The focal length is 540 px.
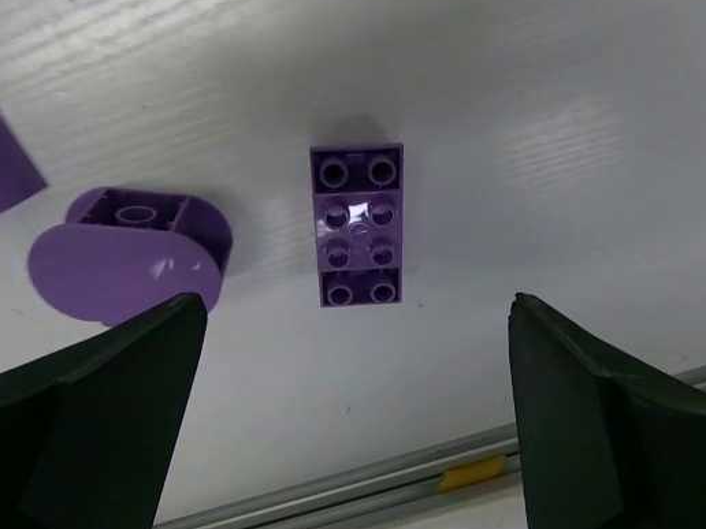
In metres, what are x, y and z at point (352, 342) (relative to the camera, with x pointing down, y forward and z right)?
(0.034, 0.239, 0.000)

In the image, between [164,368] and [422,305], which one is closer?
[164,368]

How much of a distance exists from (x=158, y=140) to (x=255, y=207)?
4.2 centimetres

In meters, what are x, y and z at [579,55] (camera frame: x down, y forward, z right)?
(-0.073, 0.183, 0.079)

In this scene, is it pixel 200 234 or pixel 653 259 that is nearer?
pixel 200 234

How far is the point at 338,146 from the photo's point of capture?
0.638 ft

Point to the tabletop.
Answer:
(580,79)

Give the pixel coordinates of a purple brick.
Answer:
(359,226)

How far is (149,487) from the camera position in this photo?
0.379 ft

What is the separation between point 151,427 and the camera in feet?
0.377

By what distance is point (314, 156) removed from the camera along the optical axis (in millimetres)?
179

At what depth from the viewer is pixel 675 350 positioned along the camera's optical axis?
0.254m

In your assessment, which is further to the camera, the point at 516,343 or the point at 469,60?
the point at 469,60

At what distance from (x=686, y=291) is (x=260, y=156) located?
0.195 m

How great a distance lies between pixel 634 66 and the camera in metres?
0.186

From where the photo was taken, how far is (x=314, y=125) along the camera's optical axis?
7.49 inches

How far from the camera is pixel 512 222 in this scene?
0.704 feet

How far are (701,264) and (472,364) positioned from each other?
10.9 cm

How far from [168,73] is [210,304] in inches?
3.14
